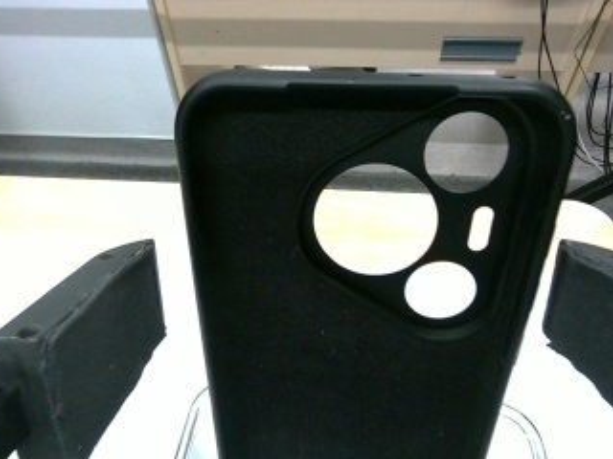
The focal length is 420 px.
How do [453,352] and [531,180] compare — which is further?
[453,352]

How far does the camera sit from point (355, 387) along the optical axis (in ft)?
0.378

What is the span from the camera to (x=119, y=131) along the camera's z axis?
1.449 meters

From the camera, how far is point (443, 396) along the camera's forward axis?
0.112 meters

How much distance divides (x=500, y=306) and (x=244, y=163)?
68 millimetres

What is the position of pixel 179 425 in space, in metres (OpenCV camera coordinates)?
(-0.058, 0.090, 0.192)

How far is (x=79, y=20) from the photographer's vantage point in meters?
1.197

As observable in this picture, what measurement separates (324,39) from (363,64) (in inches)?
5.22

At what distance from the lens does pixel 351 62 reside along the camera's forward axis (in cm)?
122.4

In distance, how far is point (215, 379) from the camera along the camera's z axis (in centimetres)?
11.7

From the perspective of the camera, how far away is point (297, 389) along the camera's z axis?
0.117m

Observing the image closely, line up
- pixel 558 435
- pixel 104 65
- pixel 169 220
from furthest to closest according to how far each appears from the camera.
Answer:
pixel 104 65 → pixel 169 220 → pixel 558 435

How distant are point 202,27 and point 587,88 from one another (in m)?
1.131

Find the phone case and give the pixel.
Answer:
[361, 287]

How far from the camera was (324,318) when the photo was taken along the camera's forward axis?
0.106m

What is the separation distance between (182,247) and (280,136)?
211 mm

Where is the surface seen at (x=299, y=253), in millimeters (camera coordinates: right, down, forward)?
(-1, 6, 98)

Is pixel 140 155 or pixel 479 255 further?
pixel 140 155
